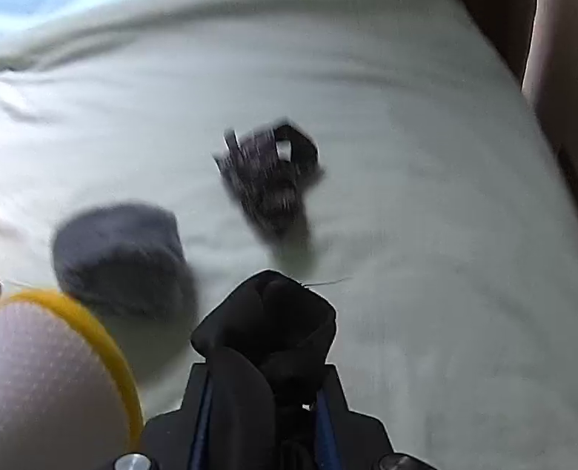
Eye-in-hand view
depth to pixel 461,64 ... 44.5 cm.
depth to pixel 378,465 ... 7.5 cm.
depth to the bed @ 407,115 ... 40.3 cm.
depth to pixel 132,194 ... 38.4 cm.
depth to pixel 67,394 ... 11.5 cm.
